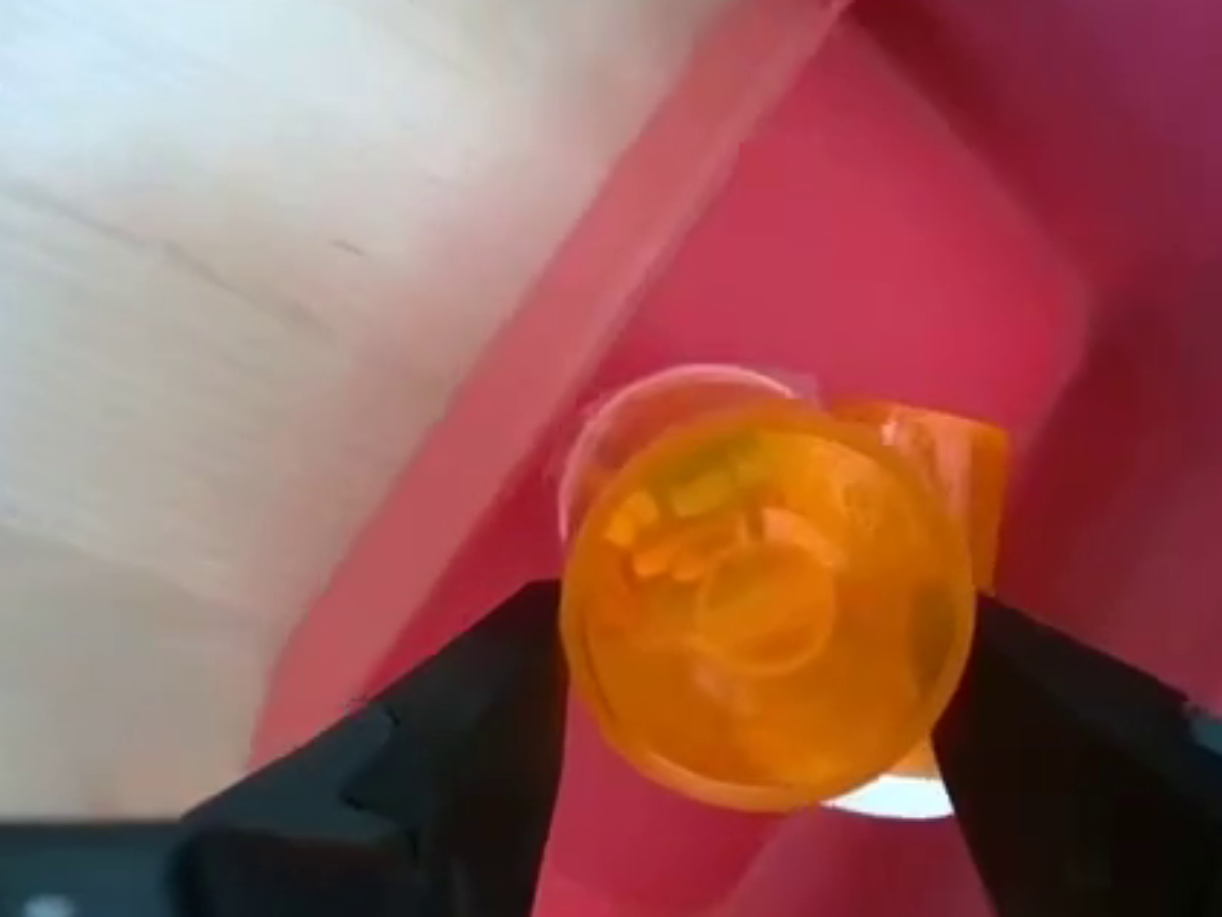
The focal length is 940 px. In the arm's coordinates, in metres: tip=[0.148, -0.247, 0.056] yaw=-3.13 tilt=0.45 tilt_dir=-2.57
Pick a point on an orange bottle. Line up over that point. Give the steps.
Orange bottle: pixel (766, 604)
Spot straight below the gripper: (734, 639)
Error right in the picture ≈ -0.008 m (measured parallel to the ground, though from here the point appears right of the landing spot)
Error up in the picture ≈ 0.010 m
Picture right, in the arm's axes = (cos(yaw), sin(yaw)) = (cos(-3.13), sin(-3.13)) = (-1.000, -0.012)
Picture up, in the arm's axes = (-sin(yaw), cos(yaw)) = (0.012, -1.000)
Move = error right * picture right + error up * picture up = -0.008 * (-1.000, -0.012) + 0.010 * (0.012, -1.000) = (0.008, -0.010) m
Goal = tip + move = (0.148, -0.247) + (0.008, -0.010) = (0.156, -0.257) m
Length of the move = sqrt(0.008^2 + (-0.010)^2) = 0.013 m
Lined up before moving (within 0.02 m)? 0.013 < 0.02, so yes
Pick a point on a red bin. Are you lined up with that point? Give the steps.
Red bin: pixel (1173, 304)
Spot straight below the gripper: (734, 639)
Error right in the picture ≈ 0.130 m
Error up in the picture ≈ 0.046 m
Picture right, in the arm's axes = (cos(yaw), sin(yaw)) = (cos(-3.13), sin(-3.13)) = (-1.000, -0.012)
Picture up, in the arm's axes = (-sin(yaw), cos(yaw)) = (0.012, -1.000)
Move = error right * picture right + error up * picture up = 0.130 * (-1.000, -0.012) + 0.046 * (0.012, -1.000) = (-0.129, -0.048) m
Goal = tip + move = (0.148, -0.247) + (-0.129, -0.048) = (0.019, -0.295) m
Length of the move = sqrt((-0.129)^2 + (-0.048)^2) = 0.138 m
Lined up (within 0.02 m)? 0.138 >= 0.02, so no
